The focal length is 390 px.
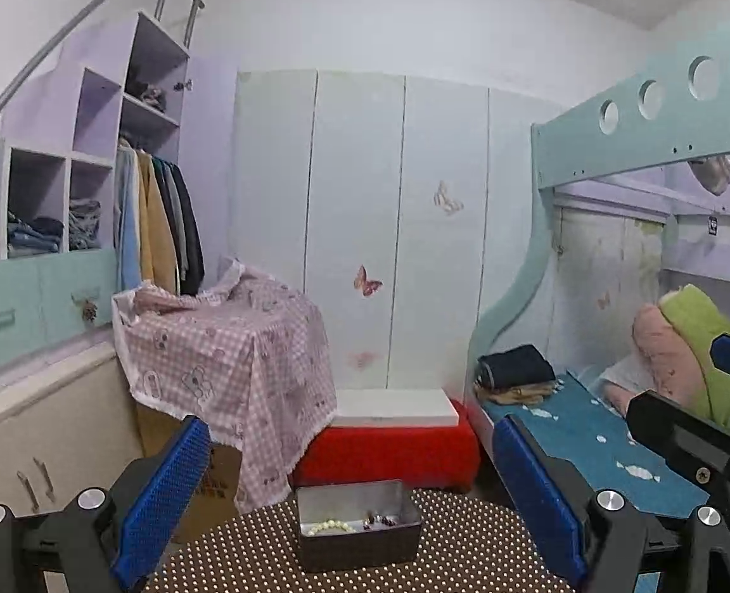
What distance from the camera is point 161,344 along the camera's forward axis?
99.6cm

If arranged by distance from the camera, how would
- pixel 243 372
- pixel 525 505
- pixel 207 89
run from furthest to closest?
pixel 207 89 → pixel 243 372 → pixel 525 505

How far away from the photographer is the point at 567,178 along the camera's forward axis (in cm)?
137.7

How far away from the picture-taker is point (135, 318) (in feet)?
3.418

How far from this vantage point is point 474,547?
42.3 cm

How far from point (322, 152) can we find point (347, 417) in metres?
1.136

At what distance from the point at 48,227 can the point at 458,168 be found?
160.1cm

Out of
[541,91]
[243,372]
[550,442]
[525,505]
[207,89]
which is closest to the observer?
[525,505]

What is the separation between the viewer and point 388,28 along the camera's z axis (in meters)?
1.583

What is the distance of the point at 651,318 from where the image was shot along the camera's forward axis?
132.6 cm

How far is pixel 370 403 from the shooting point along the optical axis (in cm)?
163.9

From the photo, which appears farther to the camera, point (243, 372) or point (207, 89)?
point (207, 89)

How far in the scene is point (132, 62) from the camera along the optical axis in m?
1.307

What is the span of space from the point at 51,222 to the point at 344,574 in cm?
109.5

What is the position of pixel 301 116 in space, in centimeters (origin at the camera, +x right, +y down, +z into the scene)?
(-28.0, -81.9, 163.1)

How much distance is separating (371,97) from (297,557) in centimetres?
174.2

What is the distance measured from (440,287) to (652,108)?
1181mm

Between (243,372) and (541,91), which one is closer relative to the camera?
(243,372)

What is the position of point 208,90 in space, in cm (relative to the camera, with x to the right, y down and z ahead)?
(-70.9, -95.6, 152.0)

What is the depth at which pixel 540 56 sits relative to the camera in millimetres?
1608

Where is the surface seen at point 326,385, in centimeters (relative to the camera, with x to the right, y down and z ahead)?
(-15.7, 36.0, 155.5)

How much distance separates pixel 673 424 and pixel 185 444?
0.147 metres

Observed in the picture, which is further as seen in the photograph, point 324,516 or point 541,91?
point 541,91
